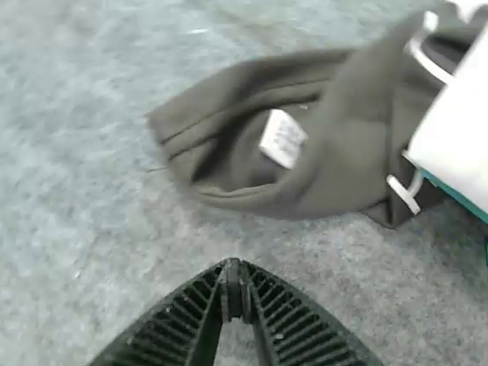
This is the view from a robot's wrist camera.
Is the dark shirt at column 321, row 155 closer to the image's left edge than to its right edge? No.
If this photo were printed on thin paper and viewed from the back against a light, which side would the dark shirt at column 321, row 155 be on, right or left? Left.
